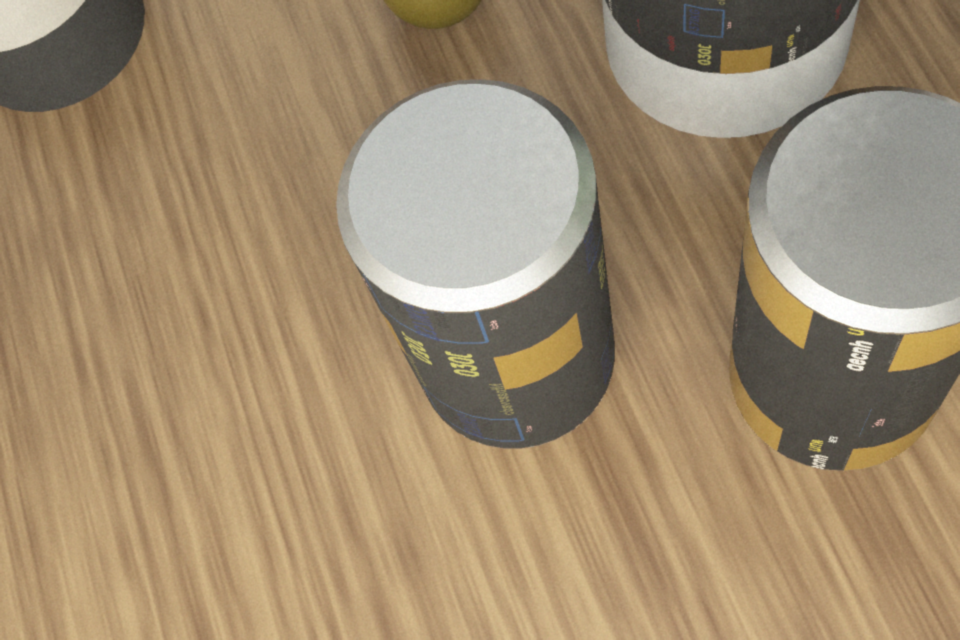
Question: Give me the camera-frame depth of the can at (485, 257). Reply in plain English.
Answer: The estimated depth of the can at (485, 257) from the camera is 0.30 metres.

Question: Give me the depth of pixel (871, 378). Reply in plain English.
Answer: The estimated depth of pixel (871, 378) from the camera is 0.31 metres.

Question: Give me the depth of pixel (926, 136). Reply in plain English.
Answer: The estimated depth of pixel (926, 136) from the camera is 0.30 metres.

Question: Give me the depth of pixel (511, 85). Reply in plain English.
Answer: The estimated depth of pixel (511, 85) from the camera is 0.33 metres.

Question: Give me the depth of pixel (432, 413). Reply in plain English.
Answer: The estimated depth of pixel (432, 413) from the camera is 0.42 metres.

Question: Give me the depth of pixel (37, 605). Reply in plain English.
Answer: The estimated depth of pixel (37, 605) from the camera is 0.41 metres.

